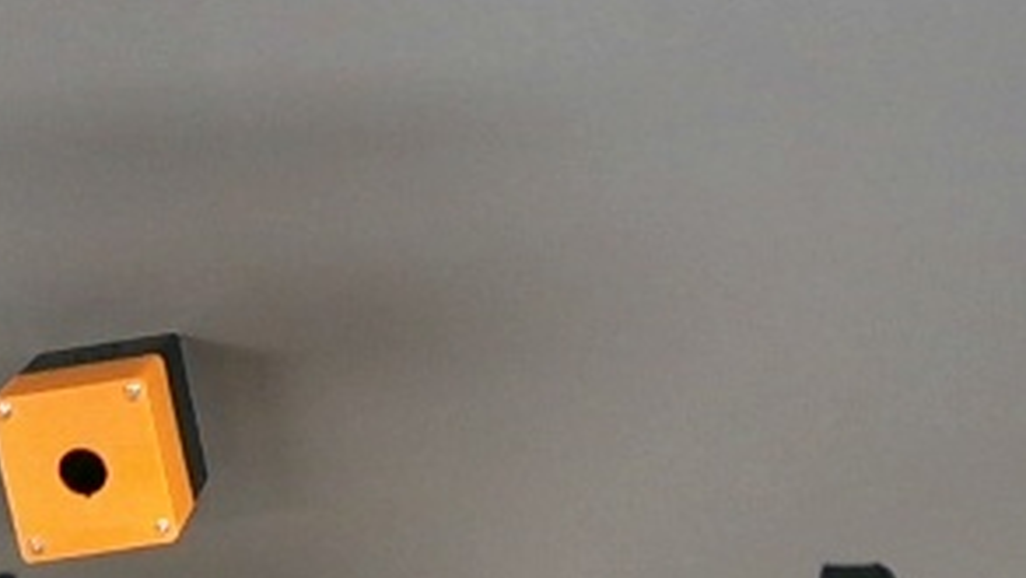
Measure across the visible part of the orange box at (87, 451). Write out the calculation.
Real size ≈ 8.7 cm
Edge pixels: (0, 466), (197, 433)
Apparent size = sqrt((197 - 0)^2 + (466 - 433)^2) = 200 px
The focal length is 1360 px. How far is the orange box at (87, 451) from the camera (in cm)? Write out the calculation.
Depth = focal length * real size / apparent size = 1360 * 8.7 / 200 = 59.2 cm
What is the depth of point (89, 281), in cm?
65.1
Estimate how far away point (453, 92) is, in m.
0.636
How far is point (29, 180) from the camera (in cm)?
64.3
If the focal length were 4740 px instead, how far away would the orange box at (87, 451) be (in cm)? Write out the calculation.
Depth = focal length * real size / apparent size = 4740 * 8.7 / 200 = 206.2 cm
